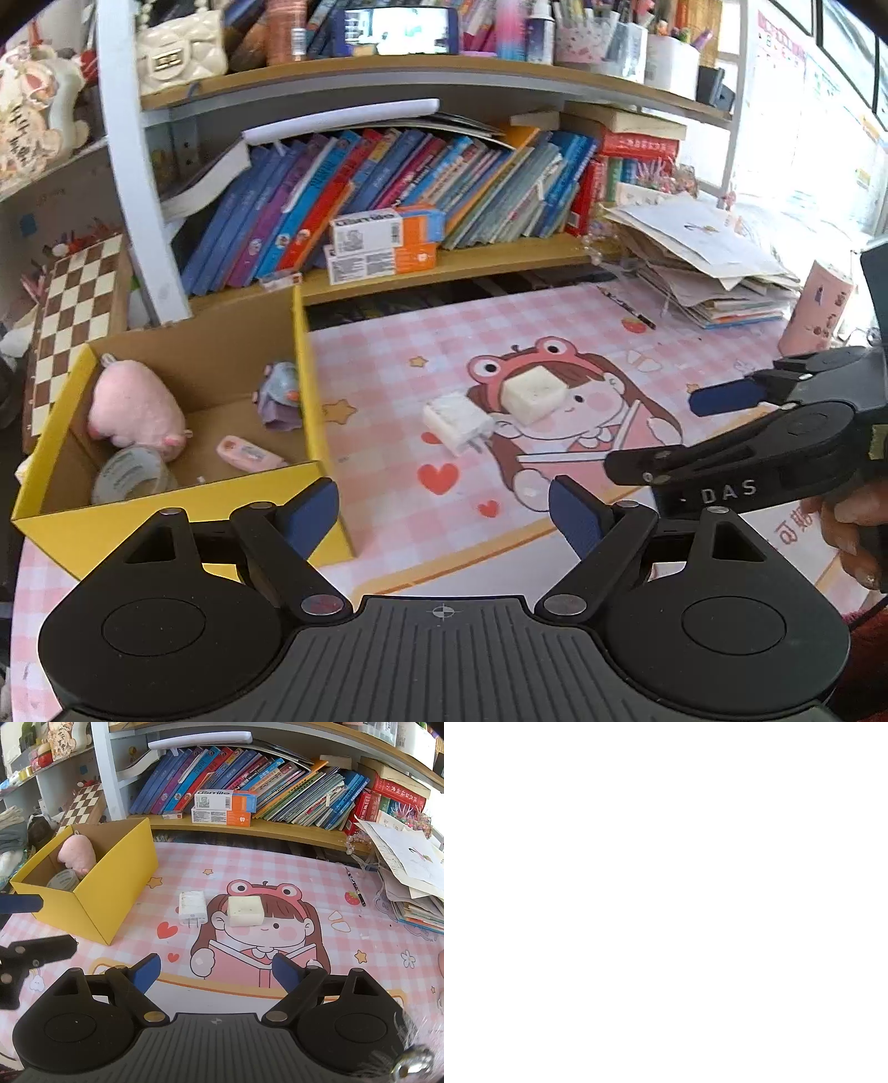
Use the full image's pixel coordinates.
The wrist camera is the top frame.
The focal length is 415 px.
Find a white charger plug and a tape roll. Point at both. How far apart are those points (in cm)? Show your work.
White charger plug: at (458, 420), depth ≈ 35.9 cm
Tape roll: at (131, 478), depth ≈ 30.3 cm
Difference in the image plane ≈ 31.6 cm
Depth difference = 35.9 - 30.3 = 5.6 cm
Total distance = √(difference in the image plane² + depth difference²) = √(31.6² + 5.6²) = 32.1 cm
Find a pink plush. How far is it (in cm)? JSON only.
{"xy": [136, 403], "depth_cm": 29.1}
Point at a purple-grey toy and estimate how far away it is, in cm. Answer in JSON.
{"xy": [281, 394], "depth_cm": 35.1}
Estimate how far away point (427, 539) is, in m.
0.299
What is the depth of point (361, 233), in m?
0.487
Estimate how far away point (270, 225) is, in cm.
48.9
